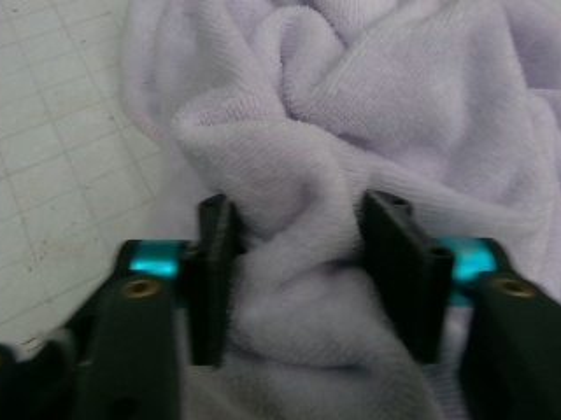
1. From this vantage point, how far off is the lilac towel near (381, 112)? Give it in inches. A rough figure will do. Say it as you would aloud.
six inches
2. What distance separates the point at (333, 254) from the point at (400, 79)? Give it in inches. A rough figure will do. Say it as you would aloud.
three inches
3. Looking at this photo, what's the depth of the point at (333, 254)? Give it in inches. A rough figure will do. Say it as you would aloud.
four inches
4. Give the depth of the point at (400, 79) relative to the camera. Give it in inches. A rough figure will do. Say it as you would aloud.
six inches
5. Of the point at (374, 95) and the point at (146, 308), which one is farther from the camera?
the point at (374, 95)
